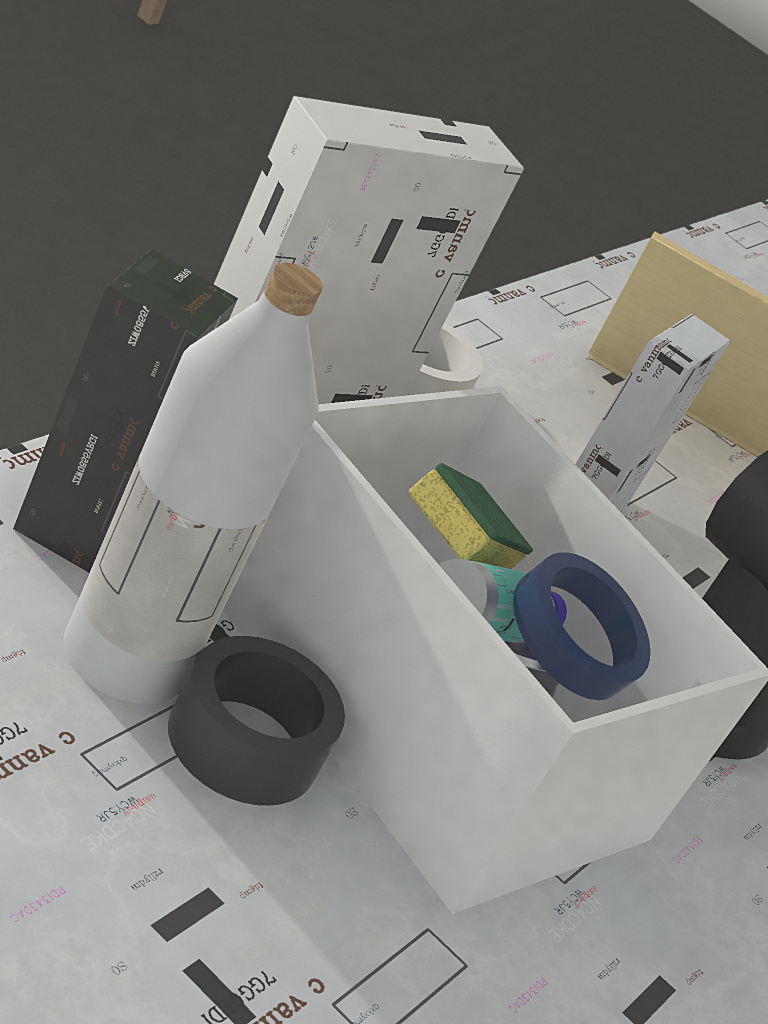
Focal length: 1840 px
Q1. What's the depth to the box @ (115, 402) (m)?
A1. 1.20

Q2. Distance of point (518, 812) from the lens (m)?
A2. 1.11

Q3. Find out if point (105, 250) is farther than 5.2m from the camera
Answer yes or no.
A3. No.

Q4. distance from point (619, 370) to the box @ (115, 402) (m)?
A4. 0.75

